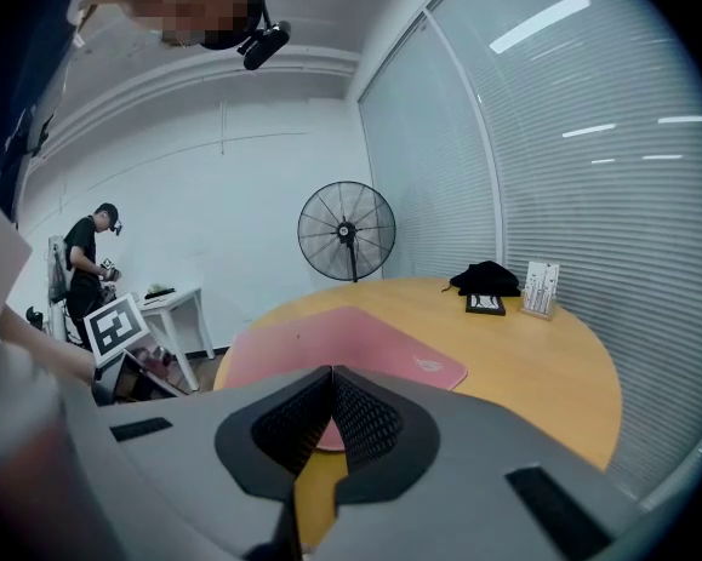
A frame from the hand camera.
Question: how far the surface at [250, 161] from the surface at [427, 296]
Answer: About 1.78m apart.

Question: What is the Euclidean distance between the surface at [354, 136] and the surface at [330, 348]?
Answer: Roughly 1.98m.

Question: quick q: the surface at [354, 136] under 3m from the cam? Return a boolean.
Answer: true

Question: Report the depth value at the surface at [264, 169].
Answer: Around 1.40m.

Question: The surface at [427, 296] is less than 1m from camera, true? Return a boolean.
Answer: true

